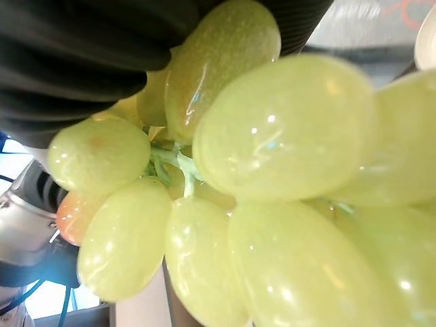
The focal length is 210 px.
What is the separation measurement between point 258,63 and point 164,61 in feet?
0.09

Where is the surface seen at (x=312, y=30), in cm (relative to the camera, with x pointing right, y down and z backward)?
(3.6, -5.0, -7.5)

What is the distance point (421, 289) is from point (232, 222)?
5.0cm

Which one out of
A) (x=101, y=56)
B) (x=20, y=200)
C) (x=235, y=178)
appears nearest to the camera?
(x=101, y=56)

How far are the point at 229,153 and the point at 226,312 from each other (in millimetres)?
50

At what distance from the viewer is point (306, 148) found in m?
0.05

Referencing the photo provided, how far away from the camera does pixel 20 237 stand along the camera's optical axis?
0.581ft

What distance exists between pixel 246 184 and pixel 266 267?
23mm

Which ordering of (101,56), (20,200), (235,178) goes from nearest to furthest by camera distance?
(101,56) < (235,178) < (20,200)

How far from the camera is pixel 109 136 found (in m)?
0.07

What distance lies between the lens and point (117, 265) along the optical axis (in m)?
0.07

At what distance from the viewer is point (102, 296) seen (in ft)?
0.26

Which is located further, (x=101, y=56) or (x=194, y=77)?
(x=194, y=77)

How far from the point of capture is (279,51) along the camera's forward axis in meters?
0.07

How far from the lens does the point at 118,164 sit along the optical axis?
0.07 meters

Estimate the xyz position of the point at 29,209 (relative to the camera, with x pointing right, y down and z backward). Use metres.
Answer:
(-0.141, 0.028, -0.170)

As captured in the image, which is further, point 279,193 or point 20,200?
point 20,200

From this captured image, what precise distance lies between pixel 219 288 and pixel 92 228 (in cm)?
5.0

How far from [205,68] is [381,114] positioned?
0.152ft

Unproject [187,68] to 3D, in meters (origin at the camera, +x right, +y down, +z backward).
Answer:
(-0.006, -0.031, -0.064)

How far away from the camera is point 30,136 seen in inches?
2.58

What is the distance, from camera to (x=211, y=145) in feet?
0.22
